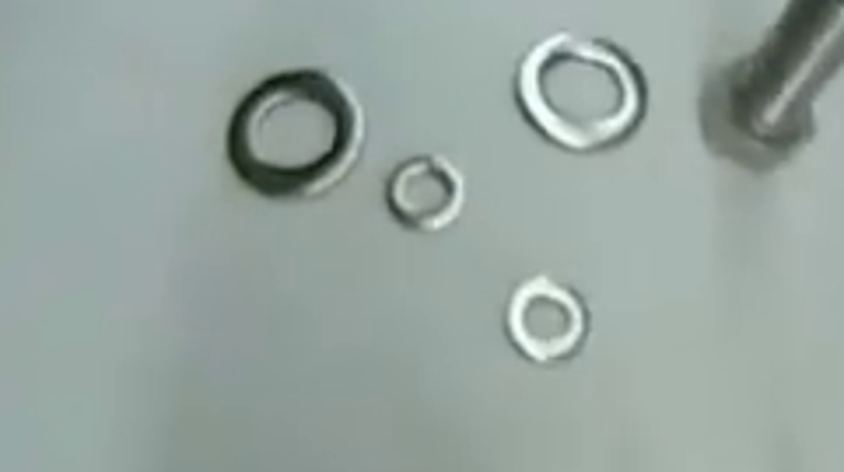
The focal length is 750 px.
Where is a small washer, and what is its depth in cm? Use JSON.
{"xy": [579, 134], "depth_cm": 19.0}
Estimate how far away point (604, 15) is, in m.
0.205
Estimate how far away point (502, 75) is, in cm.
19.5
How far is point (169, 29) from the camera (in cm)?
18.9
